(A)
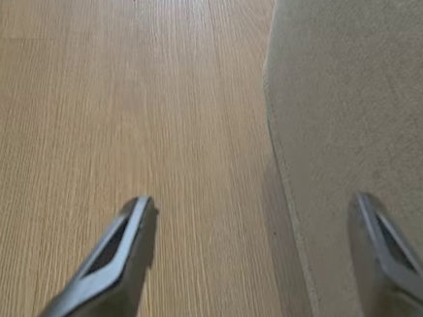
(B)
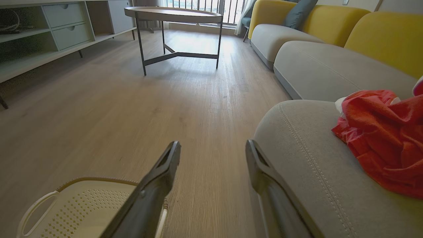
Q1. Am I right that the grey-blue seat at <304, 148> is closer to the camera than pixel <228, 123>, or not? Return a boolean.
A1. True

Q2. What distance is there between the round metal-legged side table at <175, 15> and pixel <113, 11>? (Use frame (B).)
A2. 107 cm

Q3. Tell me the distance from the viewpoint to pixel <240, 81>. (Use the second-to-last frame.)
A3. 55 cm

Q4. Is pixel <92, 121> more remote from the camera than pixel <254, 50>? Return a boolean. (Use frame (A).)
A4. False

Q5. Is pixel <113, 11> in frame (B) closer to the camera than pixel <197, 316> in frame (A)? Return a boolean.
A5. False

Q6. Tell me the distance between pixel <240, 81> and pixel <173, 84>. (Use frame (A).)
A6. 8 cm

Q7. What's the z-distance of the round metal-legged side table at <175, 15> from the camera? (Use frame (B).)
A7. 110 cm

